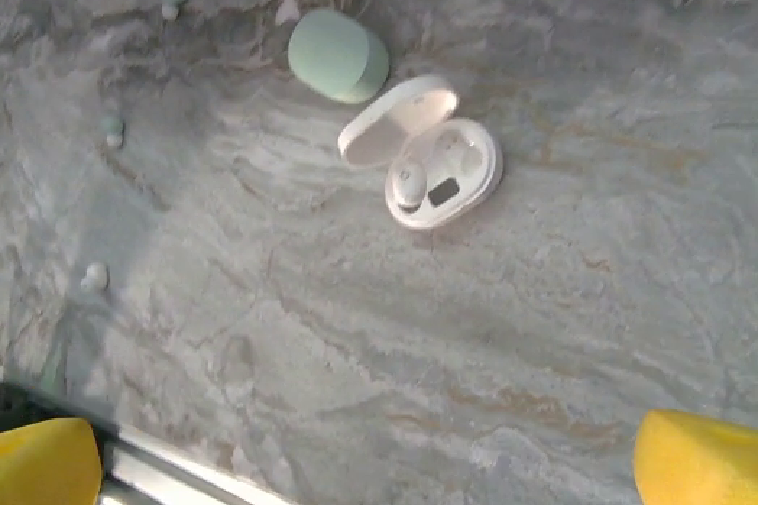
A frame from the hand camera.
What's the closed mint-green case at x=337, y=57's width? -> 4.1 cm wide.
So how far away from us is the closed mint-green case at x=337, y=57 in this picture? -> 28.9 cm.
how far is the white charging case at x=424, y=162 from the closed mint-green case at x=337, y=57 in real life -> Approximately 7.5 cm.
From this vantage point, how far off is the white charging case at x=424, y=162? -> 26.4 cm.
